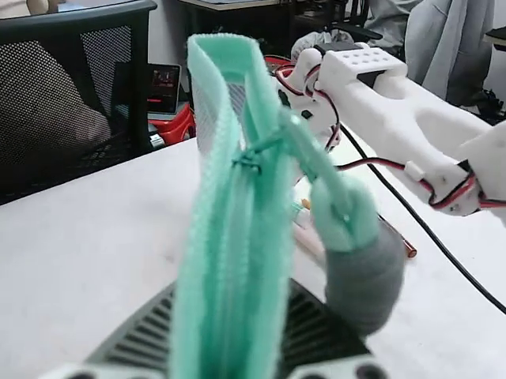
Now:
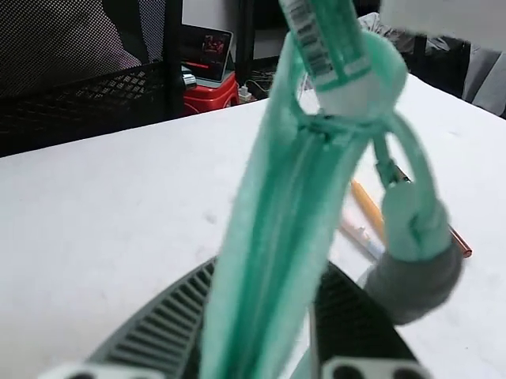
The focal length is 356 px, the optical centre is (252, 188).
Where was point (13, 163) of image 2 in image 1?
out of view
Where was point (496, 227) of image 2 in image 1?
[436, 225]
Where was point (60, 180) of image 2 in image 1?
[15, 239]
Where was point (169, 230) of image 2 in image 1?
[130, 274]
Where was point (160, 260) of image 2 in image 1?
[123, 307]
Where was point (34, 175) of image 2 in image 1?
out of view
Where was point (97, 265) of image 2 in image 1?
[60, 322]
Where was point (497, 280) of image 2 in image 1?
[442, 276]
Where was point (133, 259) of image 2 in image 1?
[96, 310]
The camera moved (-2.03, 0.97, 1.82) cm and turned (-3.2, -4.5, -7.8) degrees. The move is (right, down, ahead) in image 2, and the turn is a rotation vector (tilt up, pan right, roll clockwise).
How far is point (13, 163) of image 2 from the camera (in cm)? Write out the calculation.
In image 1: out of view, so can't triangulate
Estimated depth ≈ 42.7 cm
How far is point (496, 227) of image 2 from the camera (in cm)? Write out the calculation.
In image 1: (436, 225)
Lens distortion: small
Corrected for the turn = (436, 225) rotated by (3.2, 4.5, 7.8) degrees = (466, 234)
Disparity in x = 466 - 496 = -30 px
Pixels from centre = 466 - 252 = 214 px
Depth = (focal length * move right - pixels from centre * move ahead) / disparity = (356 * (-2.03) - 214 * 1.82) / (-30) = (-722.68 - 389.48) / (-30) = -1112.16 / (-30) = 37.1 cm
